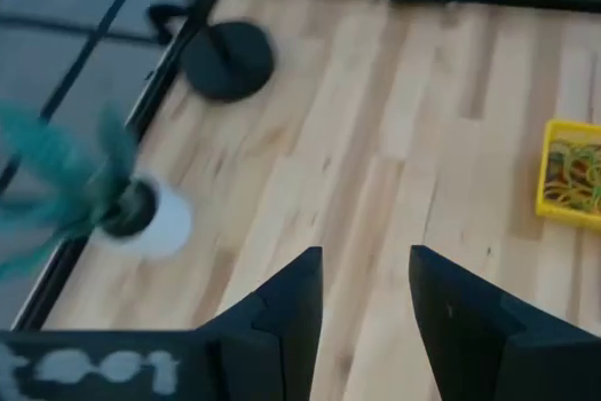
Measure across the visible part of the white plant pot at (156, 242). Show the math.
Real size ~ 9.2 cm
Edge pixels: (127, 252), (176, 194)
Apparent size = sqrt((176 - 127)**2 + (252 - 194)**2) = 76 px
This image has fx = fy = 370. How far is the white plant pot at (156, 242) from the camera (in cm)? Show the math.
Distance from the camera = focal length * real size / apparent size = 370 * 9.2 / 76 = 44.8 cm
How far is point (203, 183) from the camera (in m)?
0.529
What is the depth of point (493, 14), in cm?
56.8
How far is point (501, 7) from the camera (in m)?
0.571
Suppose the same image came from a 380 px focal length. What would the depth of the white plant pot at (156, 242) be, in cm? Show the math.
Distance from the camera = focal length * real size / apparent size = 380 * 9.2 / 76 = 46.0 cm
